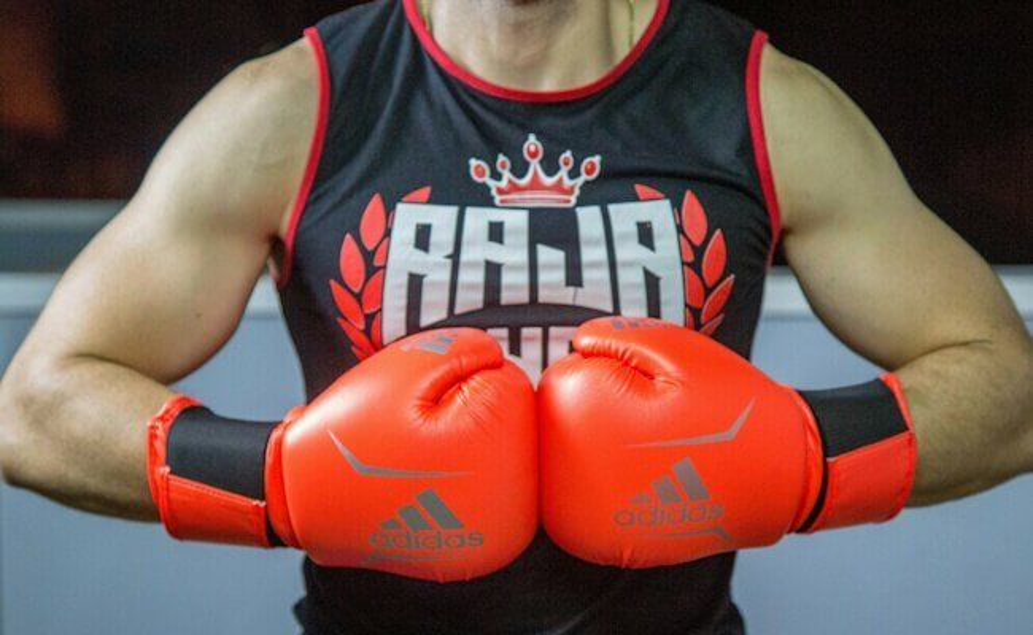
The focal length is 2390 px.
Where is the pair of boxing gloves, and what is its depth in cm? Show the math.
Pixel: (536, 457)
Edge pixels: (148, 470), (911, 438)
Span in the image = sqrt((911 - 148)^2 + (470 - 438)^2) = 764 px
Physical span ≈ 54.8 cm
Distance = focal length * physical span / span in the image = 2390 * 54.8 / 764 = 171.4 cm
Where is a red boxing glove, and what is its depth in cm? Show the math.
Pixel: (367, 465)
Edge pixels: (151, 488), (536, 450)
Span in the image = sqrt((536 - 151)^2 + (488 - 450)^2) = 387 px
Physical span ≈ 27.6 cm
Distance = focal length * physical span / span in the image = 2390 * 27.6 / 387 = 170.4 cm
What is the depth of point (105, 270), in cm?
185.3
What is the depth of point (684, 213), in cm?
190.8
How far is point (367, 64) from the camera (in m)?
1.926
